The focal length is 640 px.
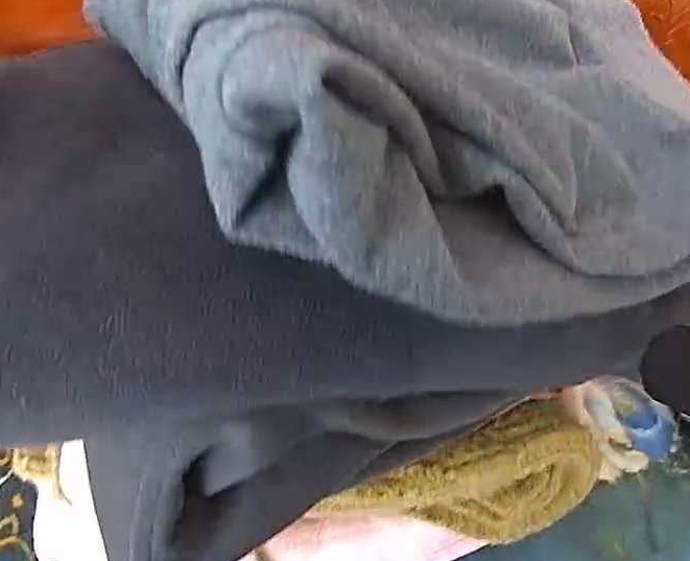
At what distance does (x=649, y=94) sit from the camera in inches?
8.69

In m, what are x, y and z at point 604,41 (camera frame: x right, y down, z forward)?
(0.109, -0.106, 0.247)

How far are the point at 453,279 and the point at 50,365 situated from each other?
8.8 centimetres

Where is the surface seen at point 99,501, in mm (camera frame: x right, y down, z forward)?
(-68, 59, 160)

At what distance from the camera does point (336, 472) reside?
195 mm

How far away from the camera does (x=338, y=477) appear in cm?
19.7

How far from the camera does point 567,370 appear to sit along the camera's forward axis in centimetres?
21.5

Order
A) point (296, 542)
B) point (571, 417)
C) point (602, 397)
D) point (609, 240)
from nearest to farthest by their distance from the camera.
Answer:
point (609, 240) < point (296, 542) < point (571, 417) < point (602, 397)

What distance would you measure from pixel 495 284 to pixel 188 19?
0.295 ft

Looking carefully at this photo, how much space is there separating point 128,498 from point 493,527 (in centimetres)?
21.1

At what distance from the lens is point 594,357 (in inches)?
8.48

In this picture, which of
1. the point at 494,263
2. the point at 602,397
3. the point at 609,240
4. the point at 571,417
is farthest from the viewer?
the point at 602,397

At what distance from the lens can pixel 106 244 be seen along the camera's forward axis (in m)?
0.141

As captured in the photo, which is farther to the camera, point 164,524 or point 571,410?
point 571,410

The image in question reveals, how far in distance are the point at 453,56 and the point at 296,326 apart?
0.266 ft

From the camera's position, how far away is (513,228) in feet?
0.558

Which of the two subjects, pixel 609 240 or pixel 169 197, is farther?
pixel 609 240

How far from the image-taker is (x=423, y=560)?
310 millimetres

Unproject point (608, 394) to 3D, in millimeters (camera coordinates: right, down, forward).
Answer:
(217, 89, 492)

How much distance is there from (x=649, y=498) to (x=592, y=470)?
0.573 ft

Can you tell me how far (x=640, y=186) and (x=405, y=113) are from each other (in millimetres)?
110

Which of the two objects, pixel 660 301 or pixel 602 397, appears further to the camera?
pixel 602 397

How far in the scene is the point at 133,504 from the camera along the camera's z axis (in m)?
0.152
